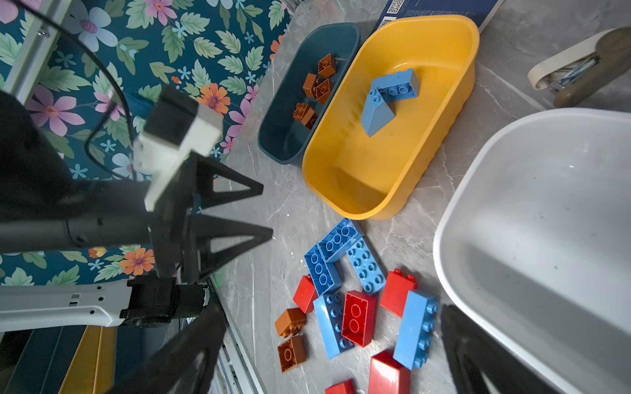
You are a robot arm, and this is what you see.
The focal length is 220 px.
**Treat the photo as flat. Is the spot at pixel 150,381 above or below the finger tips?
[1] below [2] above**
[1] below

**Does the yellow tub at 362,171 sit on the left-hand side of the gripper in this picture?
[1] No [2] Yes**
[1] No

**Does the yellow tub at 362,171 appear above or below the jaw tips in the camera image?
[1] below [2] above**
[2] above

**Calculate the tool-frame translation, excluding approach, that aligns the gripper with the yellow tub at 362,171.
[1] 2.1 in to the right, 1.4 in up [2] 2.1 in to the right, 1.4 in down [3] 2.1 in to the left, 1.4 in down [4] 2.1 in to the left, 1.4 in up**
[2] 2.1 in to the right, 1.4 in down

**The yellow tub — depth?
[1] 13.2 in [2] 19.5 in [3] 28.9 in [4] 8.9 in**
[1] 13.2 in

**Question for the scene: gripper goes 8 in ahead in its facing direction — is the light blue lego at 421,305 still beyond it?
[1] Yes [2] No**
[2] No

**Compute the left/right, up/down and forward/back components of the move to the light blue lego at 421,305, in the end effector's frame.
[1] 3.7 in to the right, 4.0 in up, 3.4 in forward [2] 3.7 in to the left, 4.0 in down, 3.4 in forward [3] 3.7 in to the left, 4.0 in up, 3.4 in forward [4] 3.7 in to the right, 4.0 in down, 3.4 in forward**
[4] 3.7 in to the right, 4.0 in down, 3.4 in forward

